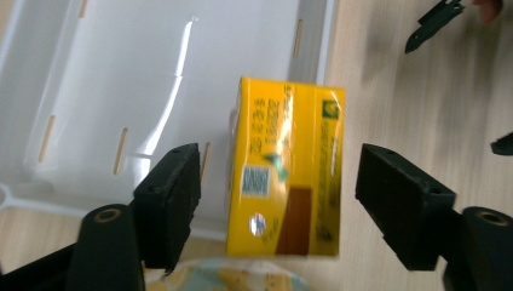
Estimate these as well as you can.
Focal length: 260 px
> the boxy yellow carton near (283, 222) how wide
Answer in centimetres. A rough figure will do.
4 centimetres
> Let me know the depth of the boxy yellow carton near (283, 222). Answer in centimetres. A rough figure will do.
9 centimetres
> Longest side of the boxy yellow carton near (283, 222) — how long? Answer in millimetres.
61 millimetres
